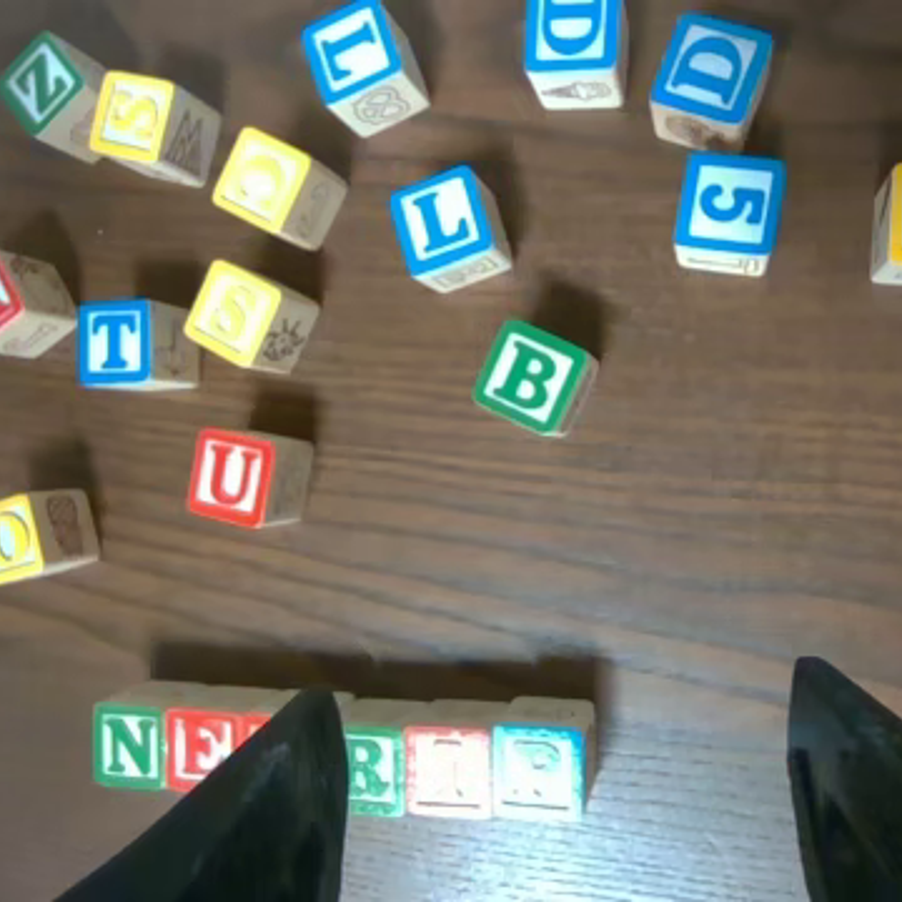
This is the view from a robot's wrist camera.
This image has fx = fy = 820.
Pointing the fingers straight at the yellow-faced cube at pixel (281, 189) calls for a shift of 9.2 centimetres to the left and 3.6 centimetres up.
To line the gripper up with the yellow cube at pixel (254, 316), it needs to move 10.2 centimetres to the left.
The gripper's remaining advance to be level with the yellow-faced cube at pixel (281, 189) is 22.1 centimetres.
